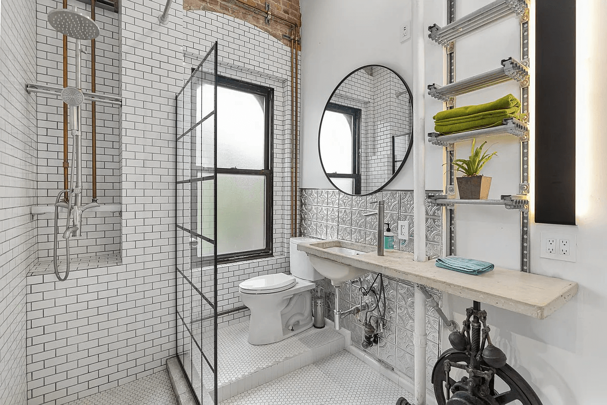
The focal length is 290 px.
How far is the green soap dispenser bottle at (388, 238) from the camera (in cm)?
198.5
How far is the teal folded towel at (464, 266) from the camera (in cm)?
140.0
